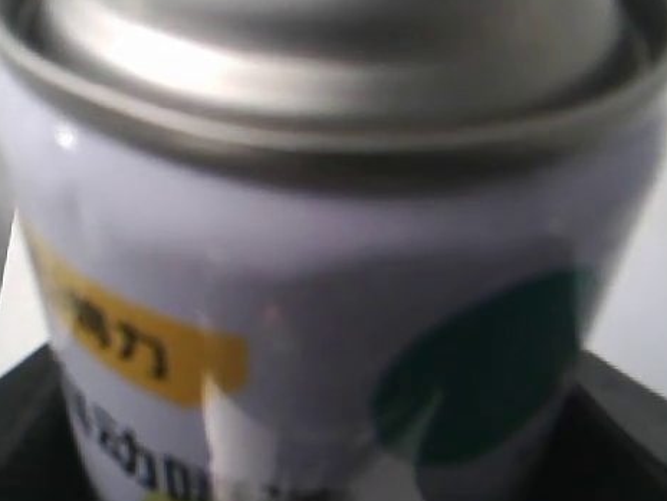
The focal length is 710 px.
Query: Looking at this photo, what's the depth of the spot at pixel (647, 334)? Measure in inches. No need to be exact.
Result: 7 in
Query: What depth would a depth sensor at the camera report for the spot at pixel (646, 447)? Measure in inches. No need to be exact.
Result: 3 in
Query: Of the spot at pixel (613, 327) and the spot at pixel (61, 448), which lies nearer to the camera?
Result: the spot at pixel (61, 448)
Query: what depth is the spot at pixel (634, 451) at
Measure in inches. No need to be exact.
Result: 3 in
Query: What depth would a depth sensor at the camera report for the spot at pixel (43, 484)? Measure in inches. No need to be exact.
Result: 3 in
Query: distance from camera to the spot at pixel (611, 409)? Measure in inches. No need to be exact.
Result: 3 in
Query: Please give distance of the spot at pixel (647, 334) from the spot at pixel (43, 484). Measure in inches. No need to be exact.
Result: 5 in
